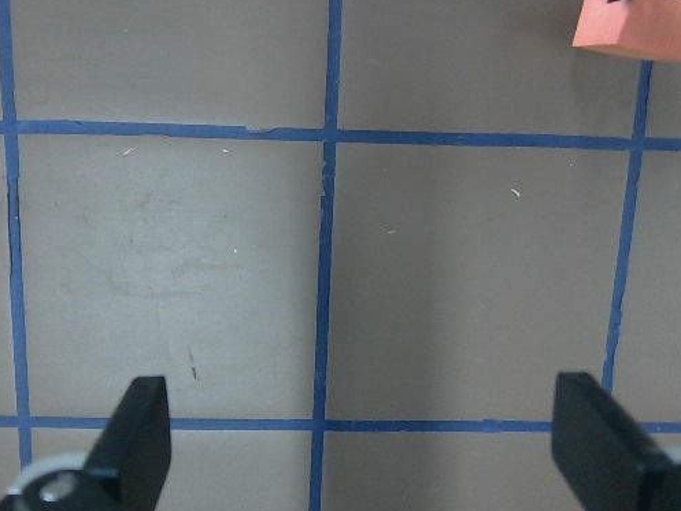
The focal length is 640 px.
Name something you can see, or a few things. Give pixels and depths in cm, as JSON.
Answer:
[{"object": "orange block", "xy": [641, 22], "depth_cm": 41.7}]

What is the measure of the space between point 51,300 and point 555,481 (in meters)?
0.44

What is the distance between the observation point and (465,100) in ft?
1.59

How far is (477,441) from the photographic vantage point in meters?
0.55

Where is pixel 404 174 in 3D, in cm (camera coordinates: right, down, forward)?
(4.9, -6.2, 49.2)

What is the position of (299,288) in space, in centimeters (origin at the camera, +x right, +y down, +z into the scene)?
(-3.2, 2.6, 50.5)

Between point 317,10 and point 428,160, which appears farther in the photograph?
point 428,160

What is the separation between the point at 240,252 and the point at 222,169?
2.60 inches

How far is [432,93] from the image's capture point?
1.578 ft

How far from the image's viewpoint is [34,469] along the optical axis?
1.704ft

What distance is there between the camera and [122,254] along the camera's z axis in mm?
488

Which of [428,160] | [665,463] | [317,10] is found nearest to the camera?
[665,463]

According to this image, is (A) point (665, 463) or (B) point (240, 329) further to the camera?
(B) point (240, 329)

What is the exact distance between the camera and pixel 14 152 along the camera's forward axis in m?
0.47

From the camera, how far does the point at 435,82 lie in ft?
1.57

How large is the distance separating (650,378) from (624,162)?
0.601 feet

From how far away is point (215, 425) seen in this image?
52.5 centimetres

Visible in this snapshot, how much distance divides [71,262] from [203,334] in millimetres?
116
